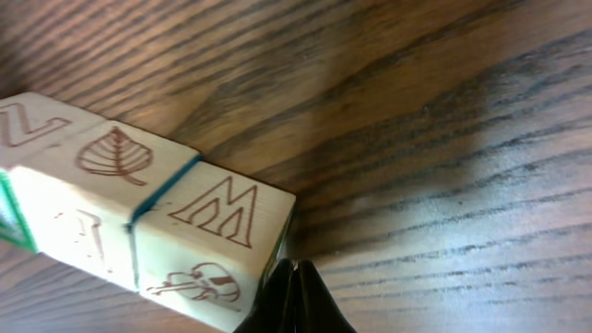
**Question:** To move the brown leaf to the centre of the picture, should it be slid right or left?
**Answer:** Right.

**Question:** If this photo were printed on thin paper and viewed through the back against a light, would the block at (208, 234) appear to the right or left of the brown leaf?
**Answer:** Left.

